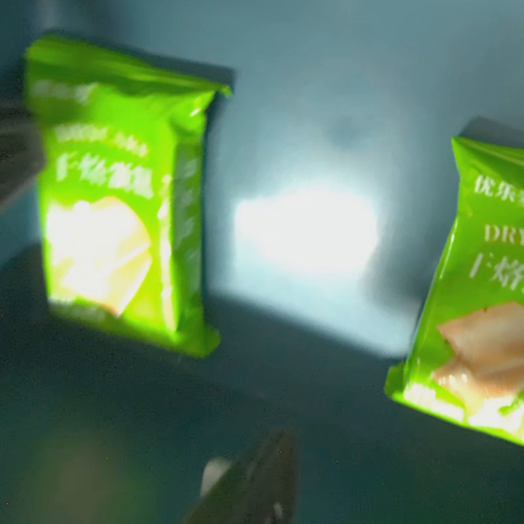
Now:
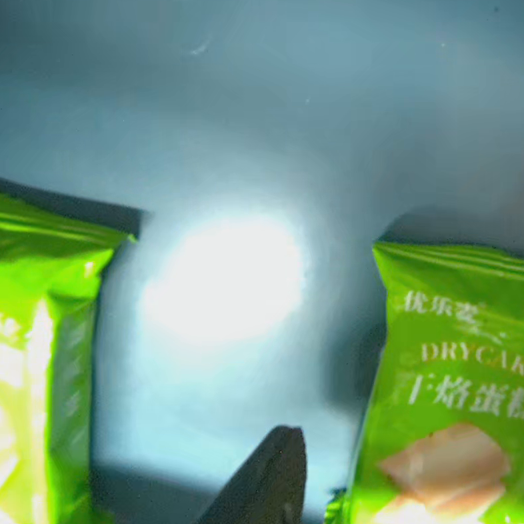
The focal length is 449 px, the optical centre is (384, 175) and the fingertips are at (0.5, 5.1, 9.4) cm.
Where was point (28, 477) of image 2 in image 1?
[158, 275]
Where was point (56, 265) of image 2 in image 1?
[173, 100]
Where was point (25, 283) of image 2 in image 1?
[152, 113]
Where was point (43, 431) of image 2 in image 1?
[167, 239]
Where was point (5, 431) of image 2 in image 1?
[142, 237]
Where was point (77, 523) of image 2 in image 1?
[193, 326]
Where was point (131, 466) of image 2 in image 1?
[230, 296]
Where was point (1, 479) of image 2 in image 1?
[140, 279]
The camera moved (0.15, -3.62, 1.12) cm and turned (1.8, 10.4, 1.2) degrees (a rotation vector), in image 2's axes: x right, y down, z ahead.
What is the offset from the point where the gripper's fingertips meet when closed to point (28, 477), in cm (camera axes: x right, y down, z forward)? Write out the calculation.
Same point in image 1: (158, 275)
Lens distortion: small
Without the rotation = (158, 275) rotated by (-1.8, -10.4, -1.2) degrees = (44, 309)
Shift in y = 309 − 477 = -168 px
Pixels from centre = 309 − 175 = 134 px
Depth = (focal length × move down − pixels from centre × move ahead) ÷ shift = (449 × (-3.62) − 134 × 1.12) ÷ (-168) = (-1625.38 − 150.08) ÷ (-168) = -1775.46 ÷ (-168) = 10.6 cm
Right of the camera ≈ -8.5 cm
Down from the camera ≈ 6.7 cm
Offset = (right, down, depth) − fingertips = (-8.5, 6.7, 10.6) − (0.5, 5.1, 9.4) = (-9.0, 1.6, 1.2) cm
Is that point where the fingertips would close? no
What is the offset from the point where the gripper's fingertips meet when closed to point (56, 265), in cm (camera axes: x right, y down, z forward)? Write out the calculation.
Same point in image 1: (173, 100)
Lens distortion: small
Without the rotation = (173, 100) rotated by (-1.8, -10.4, -1.2) degrees = (63, 113)
Shift in y = 113 − 265 = -152 px
Pixels from centre = 113 − 175 = -62 px
Depth = (focal length × move down − pixels from centre × move ahead) ÷ shift = (449 × (-3.62) − (-62) × 1.12) ÷ (-152) = (-1625.38 − (-69.44)) ÷ (-152) = -1555.94 ÷ (-152) = 10.2 cm
Right of the camera ≈ -7.5 cm
Down from the camera ≈ 1.9 cm
Offset = (right, down, depth) − fingertips = (-7.5, 1.9, 10.2) − (0.5, 5.1, 9.4) = (-8.0, -3.2, 0.8) cm
Is that point where the fingertips would close? no
